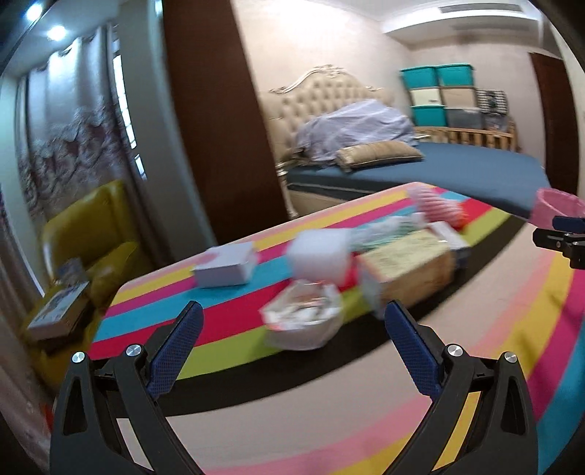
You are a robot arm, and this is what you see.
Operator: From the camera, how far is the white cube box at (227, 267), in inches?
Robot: 12.0 in
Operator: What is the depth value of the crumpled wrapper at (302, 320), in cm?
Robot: 18.2 cm
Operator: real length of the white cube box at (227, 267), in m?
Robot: 0.104 m
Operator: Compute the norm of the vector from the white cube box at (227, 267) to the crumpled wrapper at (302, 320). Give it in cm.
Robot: 16.2 cm
